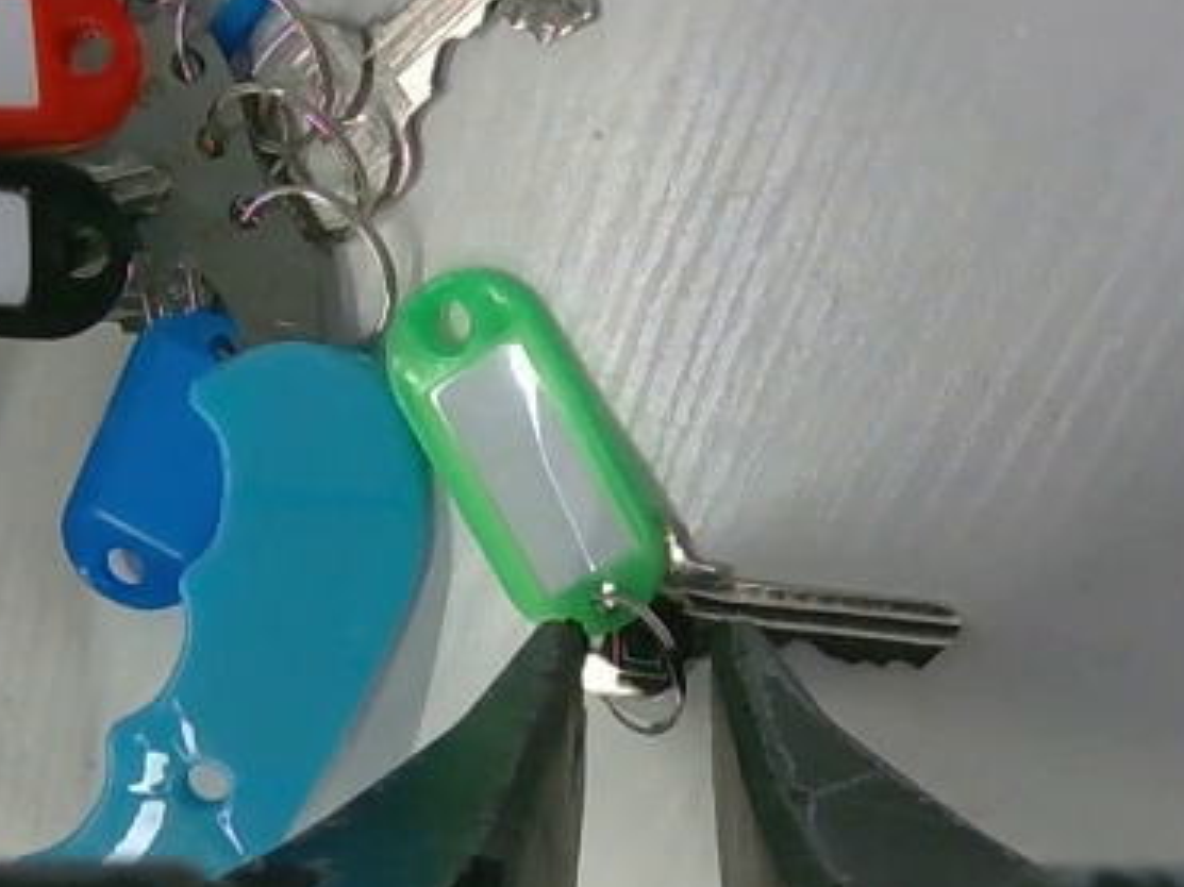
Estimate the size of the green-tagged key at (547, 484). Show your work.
Physical span ≈ 4.8 cm
Edge pixels: (431, 286), (627, 619)
Span in the image = √((627 - 431)² + (619 - 286)²) = 386 px
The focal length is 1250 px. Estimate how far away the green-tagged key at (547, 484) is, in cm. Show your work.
Distance from the camera = focal length × physical span / span in the image = 1250 × 4.8 / 386 = 15.5 cm
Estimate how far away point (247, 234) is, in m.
0.158
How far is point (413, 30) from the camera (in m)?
0.149
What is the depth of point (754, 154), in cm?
13.9
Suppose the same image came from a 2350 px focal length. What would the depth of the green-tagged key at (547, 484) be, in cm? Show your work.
Distance from the camera = focal length × physical span / span in the image = 2350 × 4.8 / 386 = 29.2 cm
